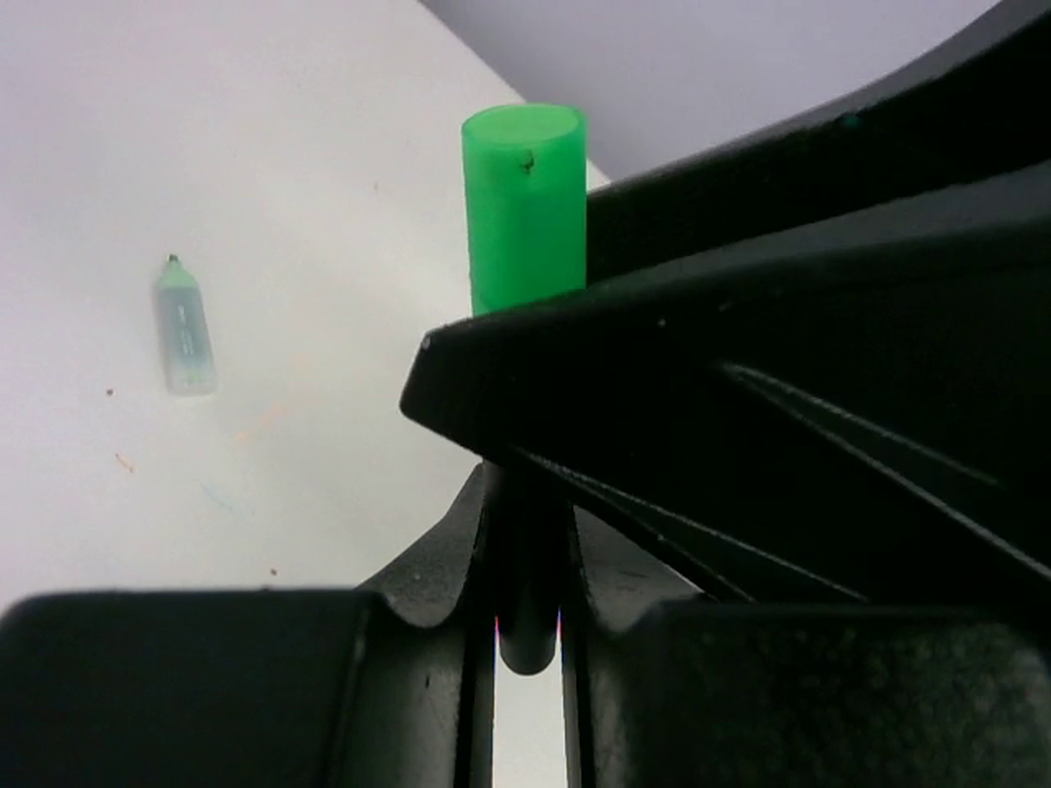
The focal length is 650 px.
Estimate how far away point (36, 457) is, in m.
0.321
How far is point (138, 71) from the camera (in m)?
0.497
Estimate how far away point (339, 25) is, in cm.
66.4
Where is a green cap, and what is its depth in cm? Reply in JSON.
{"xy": [523, 148], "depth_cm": 7.2}
